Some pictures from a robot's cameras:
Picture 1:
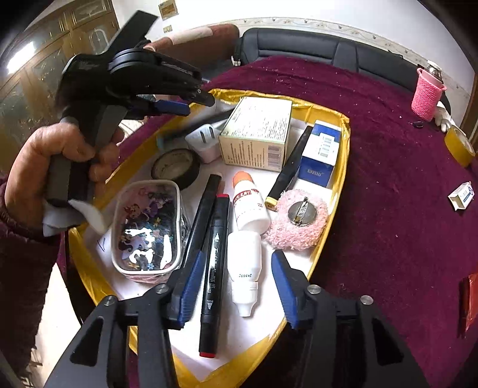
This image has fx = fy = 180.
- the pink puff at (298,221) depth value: 134 mm
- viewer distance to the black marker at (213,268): 137 mm
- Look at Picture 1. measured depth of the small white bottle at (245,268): 127 mm
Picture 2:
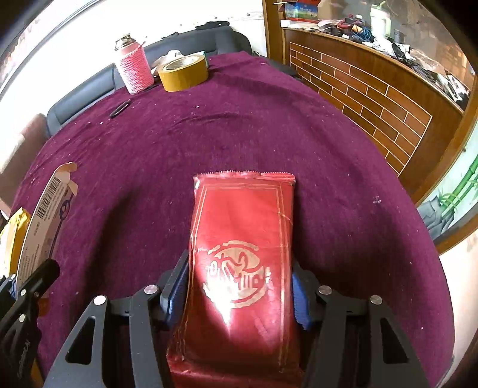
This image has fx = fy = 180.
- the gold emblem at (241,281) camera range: 92 mm
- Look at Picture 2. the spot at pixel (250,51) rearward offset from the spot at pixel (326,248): 949 mm
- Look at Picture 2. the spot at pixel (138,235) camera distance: 147 mm
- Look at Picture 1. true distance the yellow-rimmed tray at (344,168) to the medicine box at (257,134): 91 mm
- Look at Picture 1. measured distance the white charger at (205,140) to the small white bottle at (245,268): 153 mm
